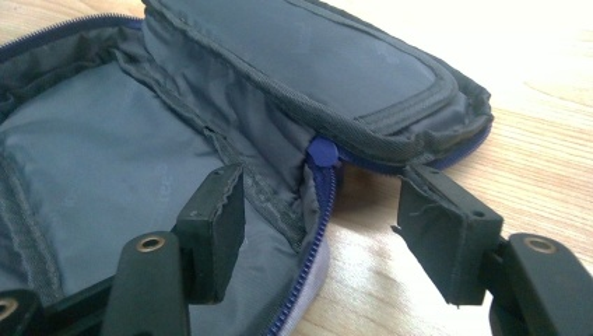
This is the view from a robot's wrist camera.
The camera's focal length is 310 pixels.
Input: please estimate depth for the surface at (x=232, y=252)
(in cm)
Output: 8.1
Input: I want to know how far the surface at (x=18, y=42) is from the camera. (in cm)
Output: 17.2
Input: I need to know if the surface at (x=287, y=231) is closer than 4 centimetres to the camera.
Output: No.
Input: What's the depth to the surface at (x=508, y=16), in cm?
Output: 19.9
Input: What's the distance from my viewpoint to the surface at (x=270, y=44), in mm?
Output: 153
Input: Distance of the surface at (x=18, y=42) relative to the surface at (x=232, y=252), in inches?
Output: 7.6
